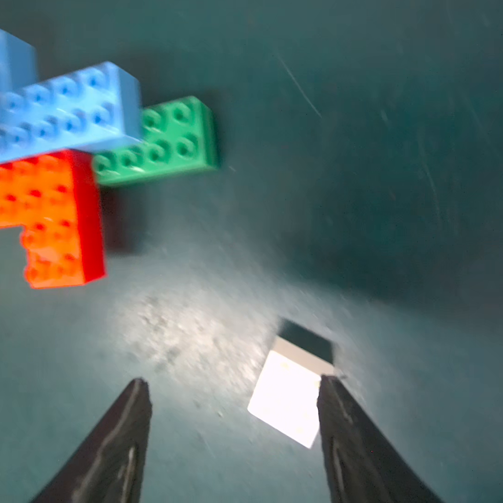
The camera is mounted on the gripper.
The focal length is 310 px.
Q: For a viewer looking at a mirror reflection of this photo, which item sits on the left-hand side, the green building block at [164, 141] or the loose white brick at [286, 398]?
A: the loose white brick
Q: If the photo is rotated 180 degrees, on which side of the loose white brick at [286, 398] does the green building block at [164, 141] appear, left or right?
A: right
